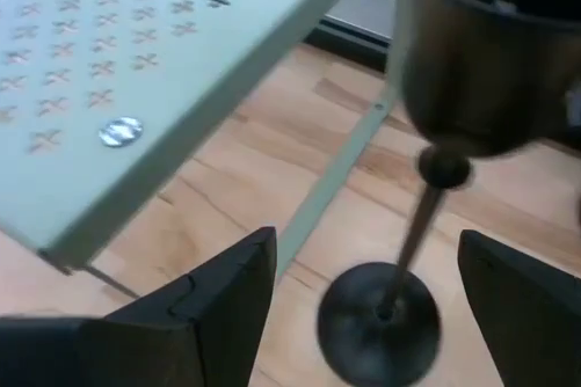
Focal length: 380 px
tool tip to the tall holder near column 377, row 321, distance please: The straight-line distance between the gripper tips and the tall holder near column 377, row 321 is 0.112 m.
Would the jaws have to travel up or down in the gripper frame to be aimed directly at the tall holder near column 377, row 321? For pointing at the tall holder near column 377, row 321, the required vertical shift in the gripper frame is down.
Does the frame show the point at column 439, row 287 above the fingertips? No.
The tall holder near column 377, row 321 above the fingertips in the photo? No.
